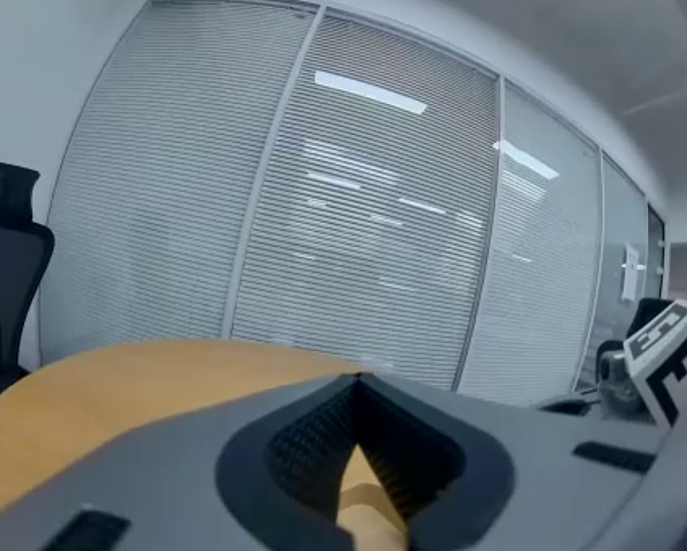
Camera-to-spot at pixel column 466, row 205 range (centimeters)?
About 98.1 cm.

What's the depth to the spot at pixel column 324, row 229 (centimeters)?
I'd estimate 89.5 cm.

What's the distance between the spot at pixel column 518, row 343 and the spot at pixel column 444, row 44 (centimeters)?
Around 158.9 cm.

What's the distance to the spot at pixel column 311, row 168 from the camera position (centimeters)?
86.9 cm, roughly.

